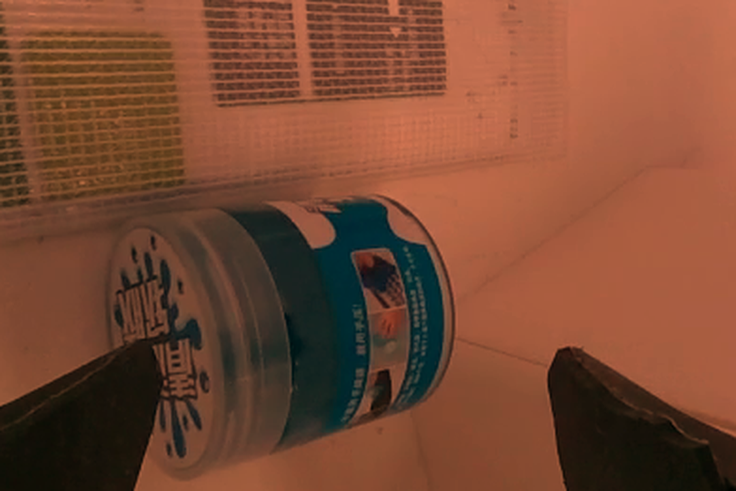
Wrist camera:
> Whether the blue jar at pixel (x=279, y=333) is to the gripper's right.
no
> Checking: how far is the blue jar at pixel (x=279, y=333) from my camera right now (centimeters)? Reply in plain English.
Around 16.4 cm.
